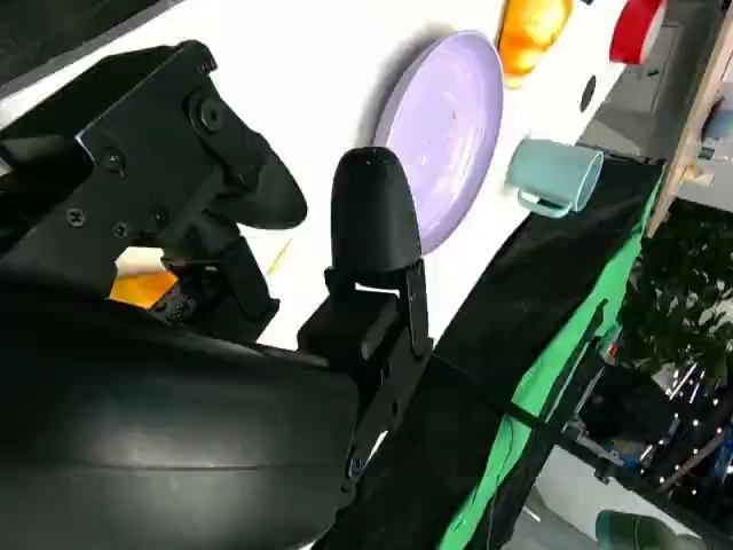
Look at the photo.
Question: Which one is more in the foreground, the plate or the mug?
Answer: That would be the plate.

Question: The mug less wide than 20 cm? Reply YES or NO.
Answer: YES

